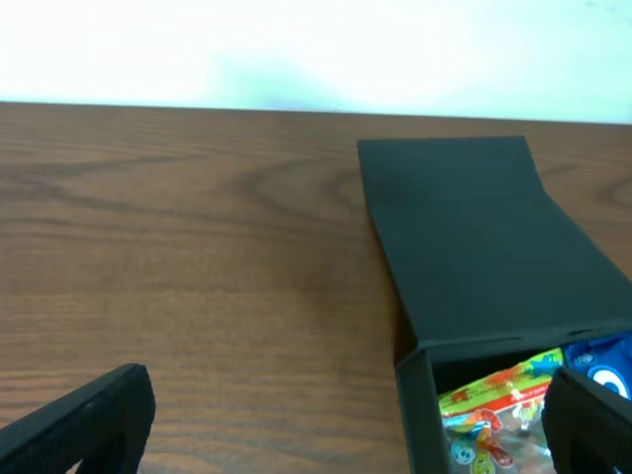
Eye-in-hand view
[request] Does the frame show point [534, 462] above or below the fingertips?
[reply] below
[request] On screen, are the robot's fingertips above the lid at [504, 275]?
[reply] no
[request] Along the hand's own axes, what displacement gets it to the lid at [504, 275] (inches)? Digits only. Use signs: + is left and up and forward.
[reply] [-5.2, -4.5, 9.3]
